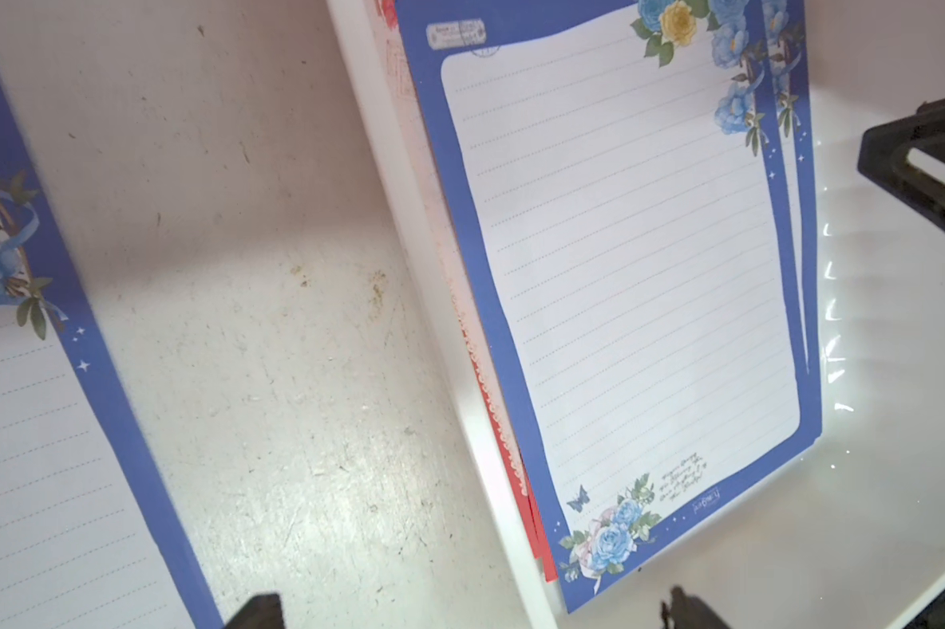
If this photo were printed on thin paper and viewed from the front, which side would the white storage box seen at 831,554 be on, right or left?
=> Right.
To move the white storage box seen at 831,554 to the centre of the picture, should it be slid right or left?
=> Left.
